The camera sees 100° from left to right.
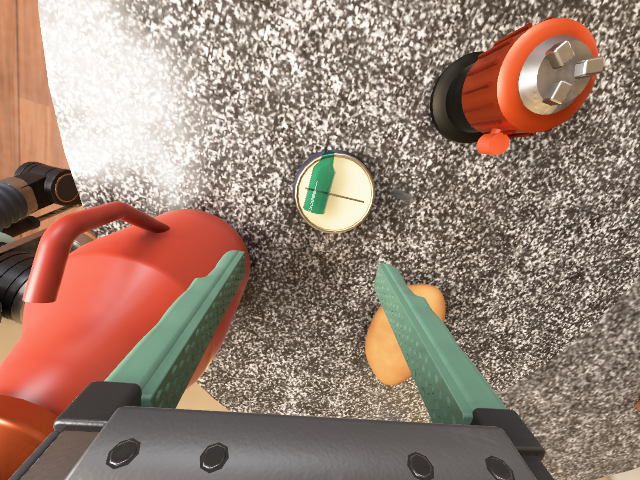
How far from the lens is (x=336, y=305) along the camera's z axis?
0.51 metres

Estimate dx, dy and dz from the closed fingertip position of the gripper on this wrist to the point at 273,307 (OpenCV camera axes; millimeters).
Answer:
(-83, 109, 344)

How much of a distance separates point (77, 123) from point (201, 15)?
24.0cm

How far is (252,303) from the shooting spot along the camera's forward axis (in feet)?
1.66

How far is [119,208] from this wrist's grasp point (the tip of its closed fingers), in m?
0.19

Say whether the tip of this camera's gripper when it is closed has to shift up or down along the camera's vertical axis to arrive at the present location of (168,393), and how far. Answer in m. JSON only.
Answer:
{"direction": "down", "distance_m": 0.025}

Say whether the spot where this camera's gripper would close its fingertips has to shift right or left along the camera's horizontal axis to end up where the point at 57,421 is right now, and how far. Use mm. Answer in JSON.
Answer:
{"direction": "left", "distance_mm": 50}

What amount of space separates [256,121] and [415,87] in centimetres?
24.0

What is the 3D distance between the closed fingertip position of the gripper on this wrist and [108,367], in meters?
0.19

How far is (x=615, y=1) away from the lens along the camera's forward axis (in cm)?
36.8

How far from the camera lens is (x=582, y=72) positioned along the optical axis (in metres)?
0.24

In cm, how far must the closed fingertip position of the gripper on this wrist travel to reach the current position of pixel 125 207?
18.9

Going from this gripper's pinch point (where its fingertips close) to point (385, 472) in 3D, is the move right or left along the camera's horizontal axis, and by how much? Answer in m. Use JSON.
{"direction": "right", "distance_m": 0.017}

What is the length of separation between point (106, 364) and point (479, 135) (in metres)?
0.52

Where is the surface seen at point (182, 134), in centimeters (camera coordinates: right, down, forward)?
(-20.8, -15.9, 40.8)

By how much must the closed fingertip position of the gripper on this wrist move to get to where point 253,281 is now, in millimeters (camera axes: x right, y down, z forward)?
(-116, 57, 325)

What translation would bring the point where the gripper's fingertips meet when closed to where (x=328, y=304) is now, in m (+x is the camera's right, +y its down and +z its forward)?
(0.021, 0.104, 0.345)

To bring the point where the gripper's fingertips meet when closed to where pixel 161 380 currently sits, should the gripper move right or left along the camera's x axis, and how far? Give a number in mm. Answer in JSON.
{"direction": "left", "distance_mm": 37}

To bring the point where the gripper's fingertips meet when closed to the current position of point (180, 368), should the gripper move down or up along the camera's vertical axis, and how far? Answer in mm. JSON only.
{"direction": "down", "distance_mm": 21}

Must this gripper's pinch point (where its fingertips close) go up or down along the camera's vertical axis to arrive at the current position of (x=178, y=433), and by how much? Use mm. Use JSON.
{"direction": "down", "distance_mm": 17}
